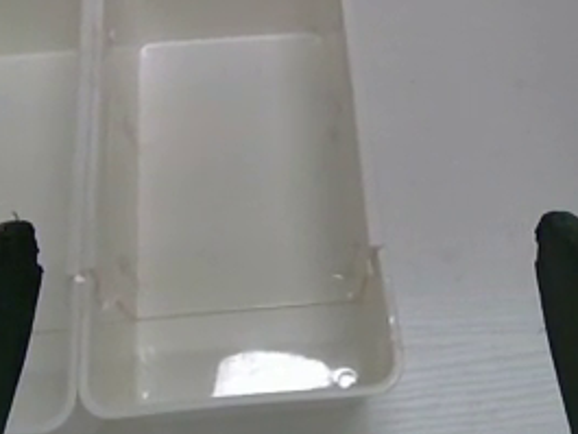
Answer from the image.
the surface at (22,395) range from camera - 47.2 cm
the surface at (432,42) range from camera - 56.1 cm
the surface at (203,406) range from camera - 38.4 cm
